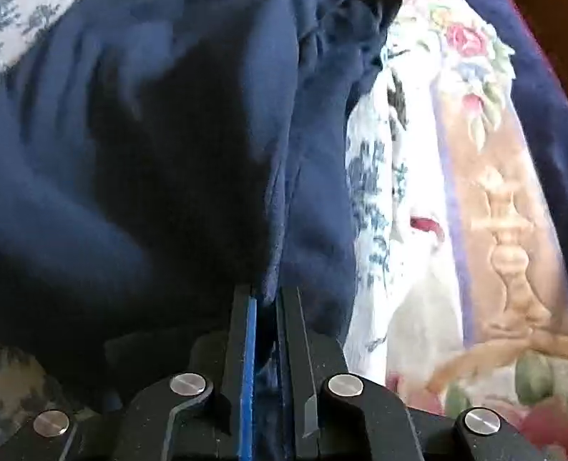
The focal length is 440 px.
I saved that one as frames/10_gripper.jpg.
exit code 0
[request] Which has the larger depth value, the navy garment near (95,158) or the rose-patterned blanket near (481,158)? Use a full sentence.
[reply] Out of the navy garment near (95,158) and the rose-patterned blanket near (481,158), the one further from the camera is the rose-patterned blanket.
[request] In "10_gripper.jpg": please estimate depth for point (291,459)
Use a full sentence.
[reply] Point (291,459) is at a depth of 7cm.
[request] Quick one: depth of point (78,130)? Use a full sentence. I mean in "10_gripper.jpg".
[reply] The camera is separated from point (78,130) by 22cm.
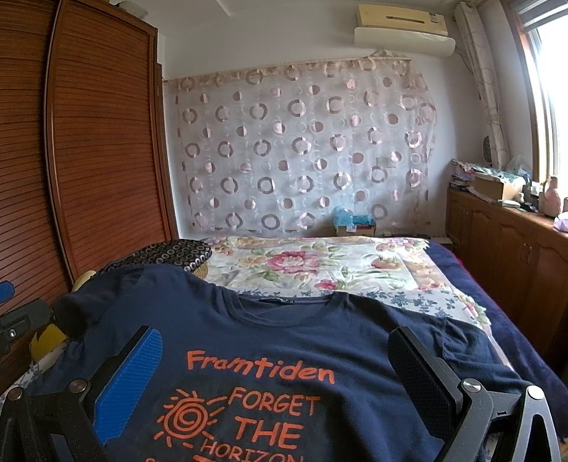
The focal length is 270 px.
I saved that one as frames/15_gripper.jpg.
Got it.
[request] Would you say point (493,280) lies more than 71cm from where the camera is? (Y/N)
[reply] Y
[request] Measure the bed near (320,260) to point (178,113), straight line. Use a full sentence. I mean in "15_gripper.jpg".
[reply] The straight-line distance between the bed near (320,260) and point (178,113) is 184cm.
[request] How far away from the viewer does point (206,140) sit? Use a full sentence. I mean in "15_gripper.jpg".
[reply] The distance from the camera to point (206,140) is 213cm.
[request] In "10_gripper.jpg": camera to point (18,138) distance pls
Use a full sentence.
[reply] Along the camera's viewing axis, point (18,138) is 22cm out.
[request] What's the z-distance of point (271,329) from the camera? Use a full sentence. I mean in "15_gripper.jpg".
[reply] The distance between the lens and point (271,329) is 36cm.
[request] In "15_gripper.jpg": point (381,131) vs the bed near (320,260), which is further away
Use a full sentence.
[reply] Of point (381,131) and the bed near (320,260), the camera is farther from point (381,131).
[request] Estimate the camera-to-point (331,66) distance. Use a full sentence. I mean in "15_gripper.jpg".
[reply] The camera sees point (331,66) at a depth of 183cm.
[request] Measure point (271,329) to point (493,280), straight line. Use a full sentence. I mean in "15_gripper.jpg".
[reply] From point (271,329) to point (493,280) it is 161cm.
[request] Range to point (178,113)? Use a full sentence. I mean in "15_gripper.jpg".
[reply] The camera sees point (178,113) at a depth of 210cm.
